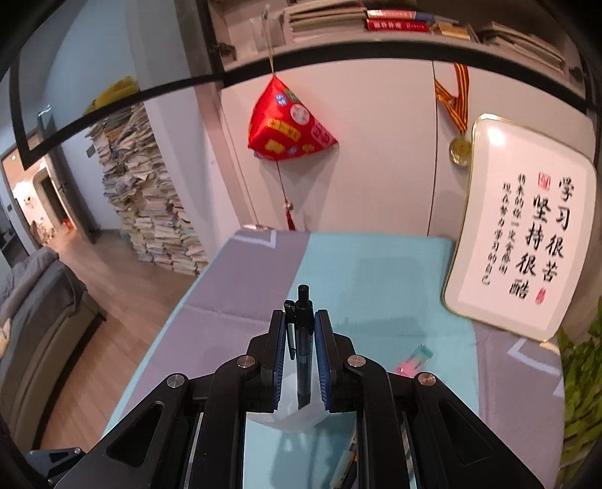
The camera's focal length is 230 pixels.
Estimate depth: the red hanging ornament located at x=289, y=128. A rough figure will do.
0.39 m.
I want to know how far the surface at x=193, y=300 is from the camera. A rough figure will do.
0.34 m.
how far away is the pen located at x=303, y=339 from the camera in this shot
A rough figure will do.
0.12 m.
